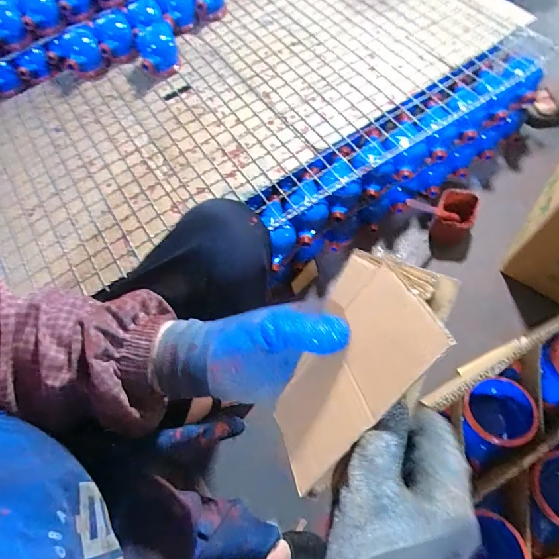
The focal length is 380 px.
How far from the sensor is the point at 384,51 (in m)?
0.825

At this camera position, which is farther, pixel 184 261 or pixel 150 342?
pixel 184 261

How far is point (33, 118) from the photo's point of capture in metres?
0.840

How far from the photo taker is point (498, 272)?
803 millimetres

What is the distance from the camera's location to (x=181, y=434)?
0.404 metres

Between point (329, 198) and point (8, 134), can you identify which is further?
point (8, 134)

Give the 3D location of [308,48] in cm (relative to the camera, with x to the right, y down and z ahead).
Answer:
(6.9, -54.9, 86.6)

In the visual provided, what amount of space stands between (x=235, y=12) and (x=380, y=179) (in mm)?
592

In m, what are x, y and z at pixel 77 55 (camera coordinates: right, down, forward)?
(-0.456, -0.508, 0.834)

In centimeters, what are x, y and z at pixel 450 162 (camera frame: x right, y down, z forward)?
(39.3, -27.1, 84.9)

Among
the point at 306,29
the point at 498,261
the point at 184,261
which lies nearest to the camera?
the point at 184,261

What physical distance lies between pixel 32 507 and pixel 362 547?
19.6 cm

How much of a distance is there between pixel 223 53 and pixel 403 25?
16.84 inches

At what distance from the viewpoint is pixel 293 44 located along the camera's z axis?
0.877m

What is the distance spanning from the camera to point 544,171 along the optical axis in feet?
2.965

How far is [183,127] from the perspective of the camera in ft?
2.590

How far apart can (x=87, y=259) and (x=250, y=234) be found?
423 mm

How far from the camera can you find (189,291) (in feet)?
1.276

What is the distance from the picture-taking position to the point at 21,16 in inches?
33.43

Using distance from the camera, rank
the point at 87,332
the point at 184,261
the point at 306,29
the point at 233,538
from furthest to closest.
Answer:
the point at 306,29 → the point at 233,538 → the point at 184,261 → the point at 87,332

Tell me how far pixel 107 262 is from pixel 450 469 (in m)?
0.630

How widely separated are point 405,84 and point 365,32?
173 millimetres

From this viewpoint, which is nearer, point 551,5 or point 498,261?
point 498,261
